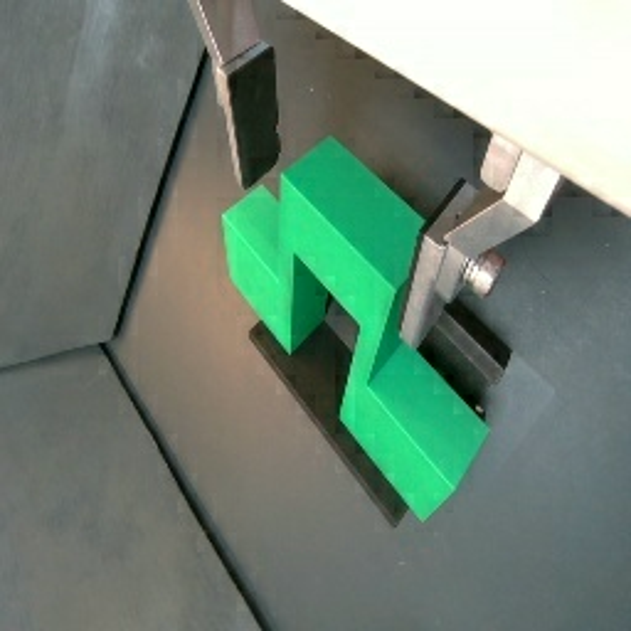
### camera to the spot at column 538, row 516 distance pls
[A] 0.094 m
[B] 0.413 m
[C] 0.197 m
C

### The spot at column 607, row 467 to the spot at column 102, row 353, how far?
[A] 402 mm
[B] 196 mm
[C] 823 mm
A

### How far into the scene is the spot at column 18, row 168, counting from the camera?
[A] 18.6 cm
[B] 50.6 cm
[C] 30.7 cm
C

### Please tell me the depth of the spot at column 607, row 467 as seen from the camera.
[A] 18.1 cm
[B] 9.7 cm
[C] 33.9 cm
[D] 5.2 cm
A

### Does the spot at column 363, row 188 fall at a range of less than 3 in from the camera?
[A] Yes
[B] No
B

